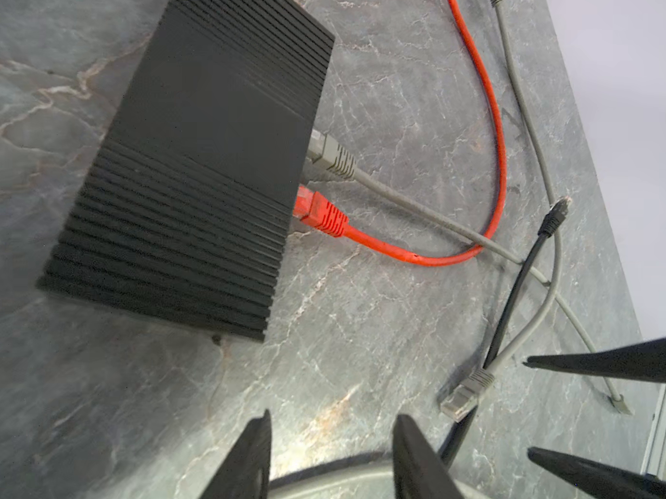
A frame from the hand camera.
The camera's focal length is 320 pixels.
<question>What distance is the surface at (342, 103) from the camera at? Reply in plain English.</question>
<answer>Seen from the camera, the surface at (342, 103) lies at a depth of 19.4 cm.</answer>
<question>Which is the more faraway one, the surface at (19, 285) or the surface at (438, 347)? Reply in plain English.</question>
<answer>Ranking the surface at (19, 285) and the surface at (438, 347) by depth, the farther comes out as the surface at (438, 347).</answer>
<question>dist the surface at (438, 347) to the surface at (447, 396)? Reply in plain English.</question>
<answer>The surface at (447, 396) lies at a distance from the surface at (438, 347) of about 2.8 cm.</answer>
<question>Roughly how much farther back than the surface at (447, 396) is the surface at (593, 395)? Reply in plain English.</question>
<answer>Relative to the surface at (447, 396), the surface at (593, 395) is further back by 13.7 cm.</answer>
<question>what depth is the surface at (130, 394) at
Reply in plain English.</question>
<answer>The surface at (130, 394) is at a depth of 11.1 cm.</answer>
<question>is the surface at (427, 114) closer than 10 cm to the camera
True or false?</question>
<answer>false</answer>
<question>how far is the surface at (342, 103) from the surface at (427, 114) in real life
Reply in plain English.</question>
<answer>The distance from the surface at (427, 114) to the surface at (342, 103) is 8.2 cm.</answer>
